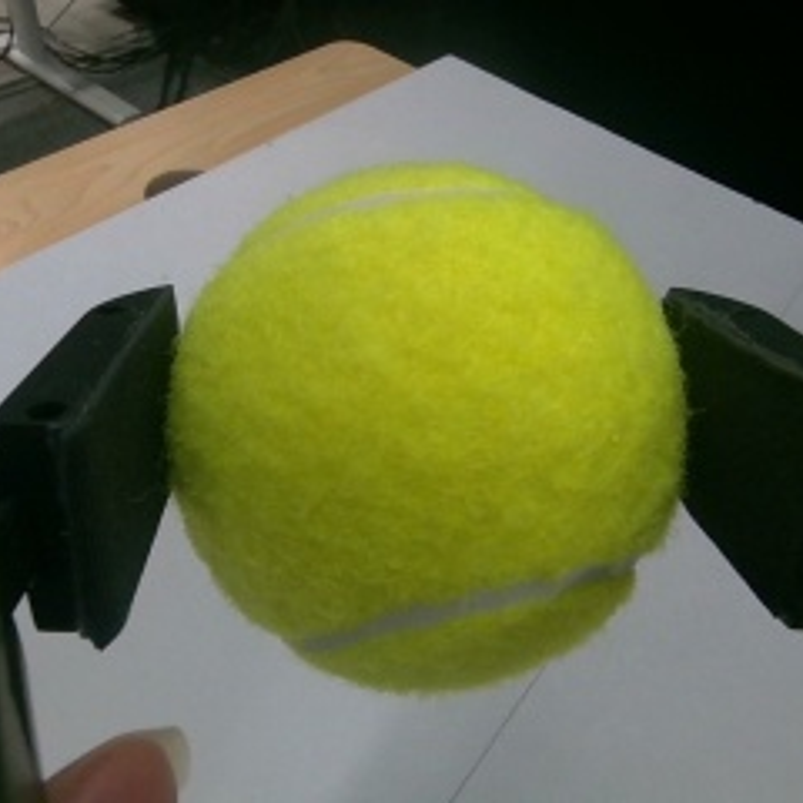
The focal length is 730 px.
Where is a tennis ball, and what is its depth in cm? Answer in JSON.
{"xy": [426, 413], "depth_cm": 7.9}
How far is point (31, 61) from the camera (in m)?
1.791
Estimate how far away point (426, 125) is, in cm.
48.6
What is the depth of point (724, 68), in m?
0.829
